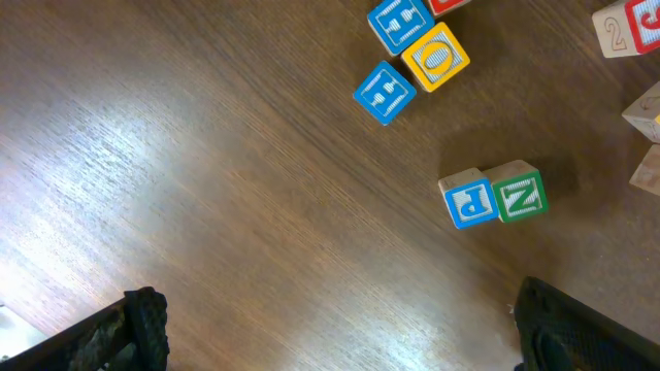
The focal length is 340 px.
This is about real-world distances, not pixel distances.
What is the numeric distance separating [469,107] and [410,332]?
0.200 m

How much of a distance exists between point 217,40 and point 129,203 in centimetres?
17.3

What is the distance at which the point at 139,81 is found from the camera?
27.3 cm

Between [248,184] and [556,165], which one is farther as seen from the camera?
[248,184]

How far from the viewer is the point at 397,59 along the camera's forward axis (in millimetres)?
234

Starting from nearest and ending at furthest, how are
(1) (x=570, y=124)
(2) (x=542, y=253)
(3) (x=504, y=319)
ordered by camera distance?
(1) (x=570, y=124) → (2) (x=542, y=253) → (3) (x=504, y=319)

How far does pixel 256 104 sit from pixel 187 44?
70mm

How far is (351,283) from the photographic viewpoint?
0.296m

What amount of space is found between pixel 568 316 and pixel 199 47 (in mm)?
275

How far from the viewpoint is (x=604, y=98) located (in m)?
0.221

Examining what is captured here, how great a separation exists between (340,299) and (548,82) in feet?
0.768

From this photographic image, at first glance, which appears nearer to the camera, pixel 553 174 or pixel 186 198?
pixel 553 174

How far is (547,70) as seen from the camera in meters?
0.222

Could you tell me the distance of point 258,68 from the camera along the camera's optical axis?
0.833 feet

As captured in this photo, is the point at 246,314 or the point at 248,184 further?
the point at 246,314

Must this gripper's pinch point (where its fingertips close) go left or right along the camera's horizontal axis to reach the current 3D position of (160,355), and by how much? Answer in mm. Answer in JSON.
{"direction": "left", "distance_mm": 45}

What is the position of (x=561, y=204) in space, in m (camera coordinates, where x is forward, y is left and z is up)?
(0.246, -0.170, -0.014)

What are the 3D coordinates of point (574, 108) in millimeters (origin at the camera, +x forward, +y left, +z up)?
(226, -166, 53)

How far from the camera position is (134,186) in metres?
0.304

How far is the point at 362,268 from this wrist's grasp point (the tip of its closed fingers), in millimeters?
200

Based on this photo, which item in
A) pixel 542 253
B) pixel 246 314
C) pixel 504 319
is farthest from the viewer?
pixel 246 314

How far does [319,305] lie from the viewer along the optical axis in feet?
1.014

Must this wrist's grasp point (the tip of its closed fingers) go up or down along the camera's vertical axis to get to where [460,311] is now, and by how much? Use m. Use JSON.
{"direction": "down", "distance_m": 0.074}

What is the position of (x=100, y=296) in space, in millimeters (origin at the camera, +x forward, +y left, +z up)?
(353, 246, -117)

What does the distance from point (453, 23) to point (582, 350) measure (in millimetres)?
213

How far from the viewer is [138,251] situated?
0.326 m

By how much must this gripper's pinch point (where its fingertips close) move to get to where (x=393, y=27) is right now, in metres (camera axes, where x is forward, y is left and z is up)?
(0.108, -0.039, 0.131)
